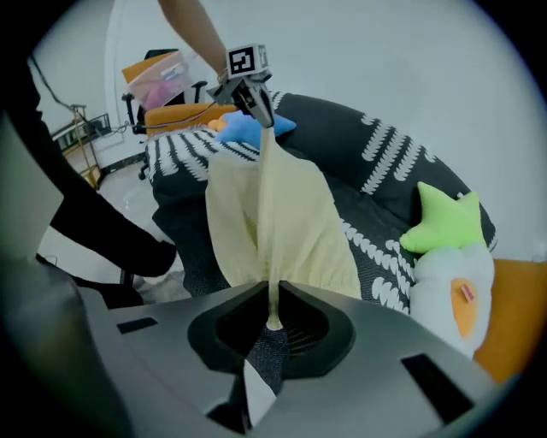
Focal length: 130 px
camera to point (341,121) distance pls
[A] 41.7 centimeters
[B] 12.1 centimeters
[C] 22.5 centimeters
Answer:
A
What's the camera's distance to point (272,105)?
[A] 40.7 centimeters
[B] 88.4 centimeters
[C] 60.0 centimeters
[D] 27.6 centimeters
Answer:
D
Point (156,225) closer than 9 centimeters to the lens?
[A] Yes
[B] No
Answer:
B
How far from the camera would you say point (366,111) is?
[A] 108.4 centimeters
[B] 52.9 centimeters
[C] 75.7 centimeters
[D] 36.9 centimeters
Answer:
D
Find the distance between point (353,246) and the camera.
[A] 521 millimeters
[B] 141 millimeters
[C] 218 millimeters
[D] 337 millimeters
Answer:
C
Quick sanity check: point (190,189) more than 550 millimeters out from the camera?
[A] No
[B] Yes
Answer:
A
